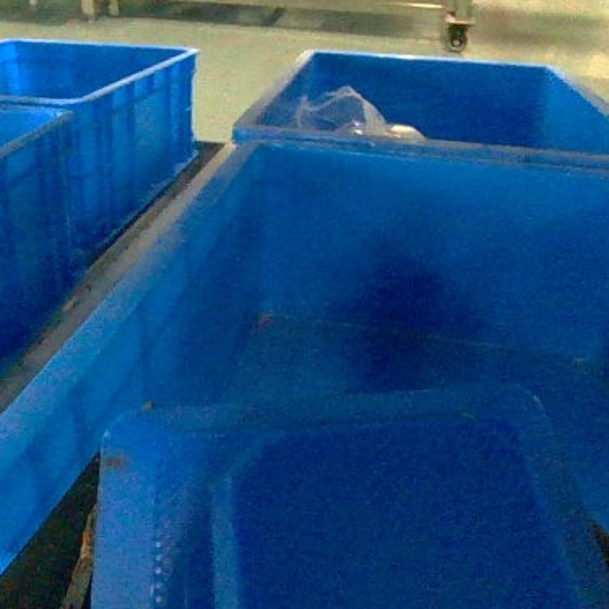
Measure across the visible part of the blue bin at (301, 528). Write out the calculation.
Physical span ≈ 4.9 cm
Edges: (98, 528), (588, 528)
Apparent span = 588 - 98 = 490 px
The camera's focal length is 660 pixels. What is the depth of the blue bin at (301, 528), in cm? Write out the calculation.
Depth = focal length × physical span / apparent span = 660 × 4.9 / 490 = 6.6 cm
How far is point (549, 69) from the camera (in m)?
0.856
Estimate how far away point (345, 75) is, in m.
0.930
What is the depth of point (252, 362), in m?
0.527
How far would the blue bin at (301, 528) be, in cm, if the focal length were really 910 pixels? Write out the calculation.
Depth = focal length × physical span / apparent span = 910 × 4.9 / 490 = 9.1 cm
